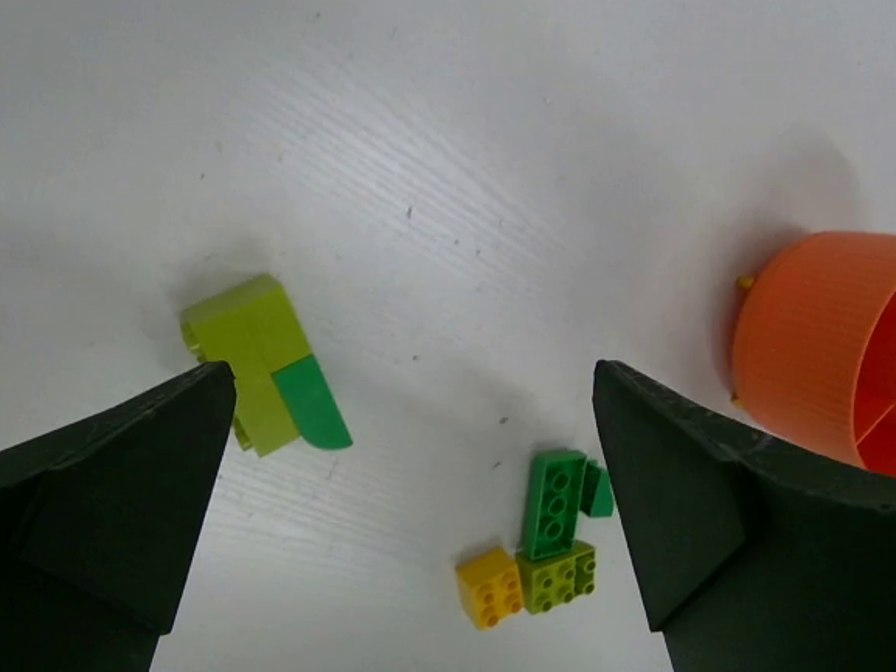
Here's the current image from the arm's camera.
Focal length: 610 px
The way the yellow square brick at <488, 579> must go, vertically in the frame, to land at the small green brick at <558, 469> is up.
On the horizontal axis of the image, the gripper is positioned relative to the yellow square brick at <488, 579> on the left.
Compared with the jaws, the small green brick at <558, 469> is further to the right in the image.
